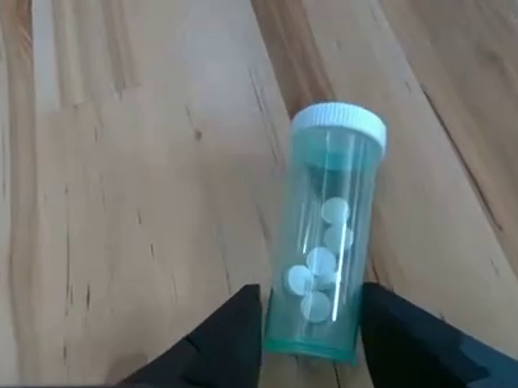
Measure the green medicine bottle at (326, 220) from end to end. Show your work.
Actual size ≈ 6.0 cm
Edges: (309, 356), (342, 103)
Apparent size = √((342 - 309)² + (356 - 103)²) = 255 px
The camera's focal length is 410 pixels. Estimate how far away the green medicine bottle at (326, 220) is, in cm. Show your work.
Depth = focal length × actual size / apparent size = 410 × 6.0 / 255 = 9.6 cm
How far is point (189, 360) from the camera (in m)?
0.07
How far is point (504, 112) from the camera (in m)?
0.13
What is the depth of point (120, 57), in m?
0.15
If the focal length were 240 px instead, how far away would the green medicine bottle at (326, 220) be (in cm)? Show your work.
Depth = focal length × actual size / apparent size = 240 × 6.0 / 255 = 5.6 cm
